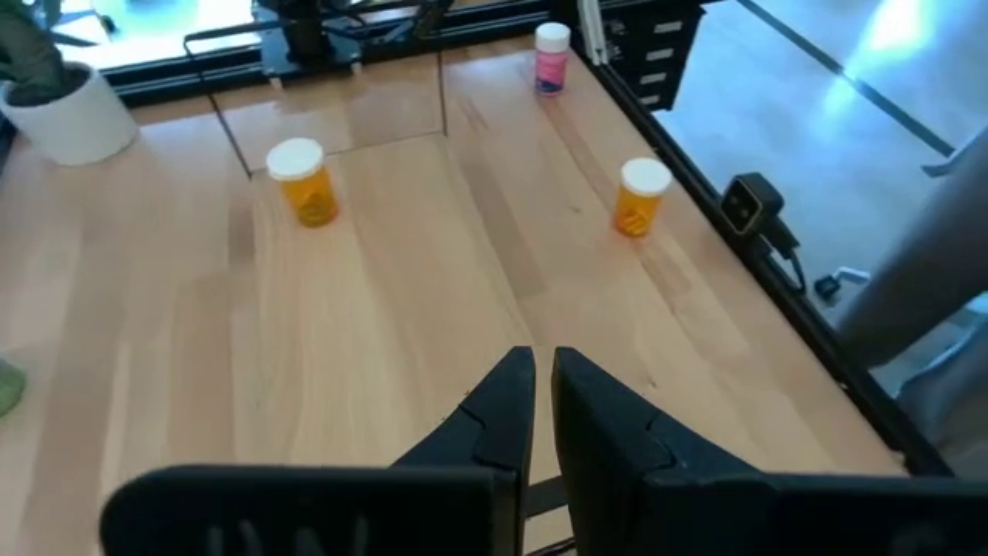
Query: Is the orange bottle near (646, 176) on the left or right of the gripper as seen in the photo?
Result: right
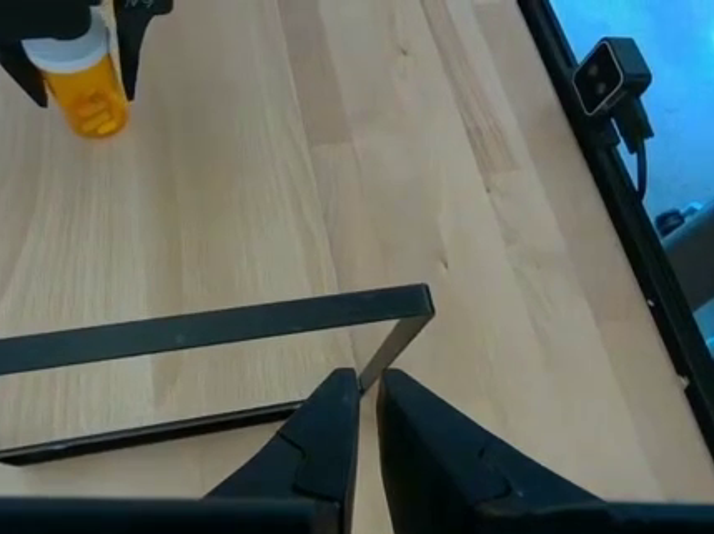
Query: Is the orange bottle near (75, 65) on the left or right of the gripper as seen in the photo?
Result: left
